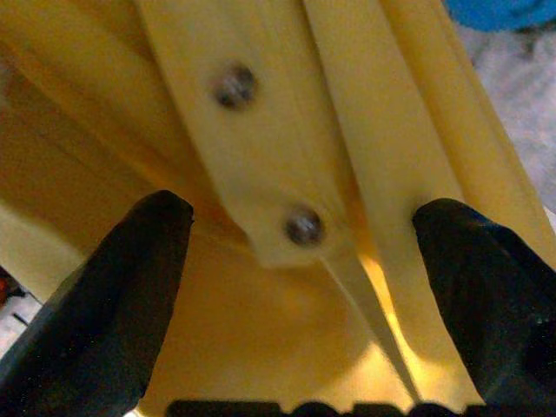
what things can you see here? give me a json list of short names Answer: ["yellow garment", "two snap buttons", "two black gripper fingers", "blue object at the top right corner", "pale grey surface"]
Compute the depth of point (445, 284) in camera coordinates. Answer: about 3.2 inches
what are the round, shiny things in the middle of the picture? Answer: they look like metal snap buttons.
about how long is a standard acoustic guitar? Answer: about 1 metre
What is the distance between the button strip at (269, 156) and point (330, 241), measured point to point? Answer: about 1.1 inches
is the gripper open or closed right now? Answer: it's open, with its two fingers well apart.
